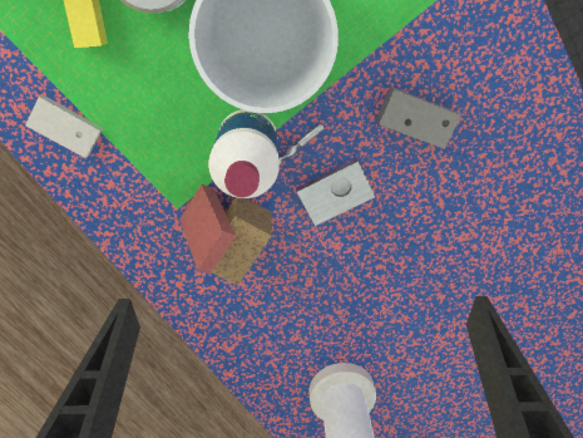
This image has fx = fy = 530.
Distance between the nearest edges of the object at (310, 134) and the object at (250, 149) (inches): 0.2
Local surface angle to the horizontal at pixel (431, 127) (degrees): 0
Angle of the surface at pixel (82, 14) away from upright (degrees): 90
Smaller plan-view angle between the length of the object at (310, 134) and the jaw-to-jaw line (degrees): 39
